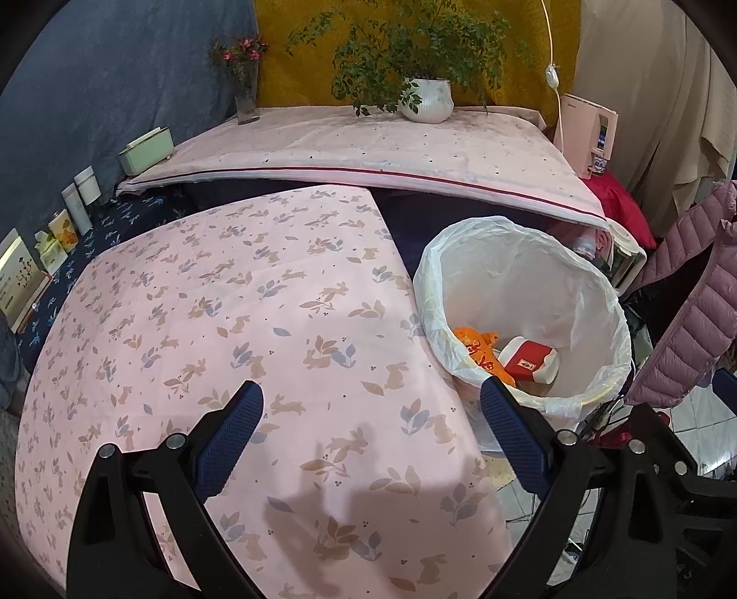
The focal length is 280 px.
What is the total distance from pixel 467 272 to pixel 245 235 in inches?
12.53

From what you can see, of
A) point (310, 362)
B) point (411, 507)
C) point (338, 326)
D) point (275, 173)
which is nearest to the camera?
point (411, 507)

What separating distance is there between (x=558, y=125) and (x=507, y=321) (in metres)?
0.67

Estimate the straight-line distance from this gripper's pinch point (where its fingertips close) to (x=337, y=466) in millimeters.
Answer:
98

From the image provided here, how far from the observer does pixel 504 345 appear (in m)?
0.43

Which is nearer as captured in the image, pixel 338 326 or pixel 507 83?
pixel 338 326

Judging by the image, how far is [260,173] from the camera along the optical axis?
0.50m

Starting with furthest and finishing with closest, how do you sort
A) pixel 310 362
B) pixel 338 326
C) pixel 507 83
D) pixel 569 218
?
pixel 507 83
pixel 569 218
pixel 338 326
pixel 310 362

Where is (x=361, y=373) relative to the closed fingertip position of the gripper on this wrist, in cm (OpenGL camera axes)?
(-0.7, -2.6, -9.6)

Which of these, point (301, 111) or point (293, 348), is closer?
point (293, 348)

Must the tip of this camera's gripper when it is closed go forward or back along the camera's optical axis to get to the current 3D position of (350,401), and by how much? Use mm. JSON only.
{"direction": "forward", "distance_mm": 80}

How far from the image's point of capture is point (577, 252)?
400mm

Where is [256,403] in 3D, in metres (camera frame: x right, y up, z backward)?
(-0.045, -0.042, -0.101)

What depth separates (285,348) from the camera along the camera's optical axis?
0.25m

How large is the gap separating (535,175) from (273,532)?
0.62m

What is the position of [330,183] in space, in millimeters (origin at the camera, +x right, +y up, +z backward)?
(-71, 212, -489)

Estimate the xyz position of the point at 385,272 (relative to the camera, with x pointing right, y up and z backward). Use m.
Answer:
(0.017, 0.029, -0.304)

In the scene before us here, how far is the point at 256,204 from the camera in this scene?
444 mm

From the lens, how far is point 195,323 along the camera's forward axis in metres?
0.27

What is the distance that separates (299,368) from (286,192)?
0.36 meters

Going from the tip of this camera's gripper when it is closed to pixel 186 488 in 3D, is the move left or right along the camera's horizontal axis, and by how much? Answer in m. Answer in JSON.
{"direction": "left", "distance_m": 0.044}

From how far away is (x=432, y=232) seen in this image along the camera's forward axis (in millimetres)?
660

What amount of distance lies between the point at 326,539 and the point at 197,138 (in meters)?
1.27

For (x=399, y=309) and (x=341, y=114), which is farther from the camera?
(x=341, y=114)

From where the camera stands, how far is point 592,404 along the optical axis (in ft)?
0.57

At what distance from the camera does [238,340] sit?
0.25m

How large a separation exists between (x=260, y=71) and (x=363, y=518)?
143.2 cm
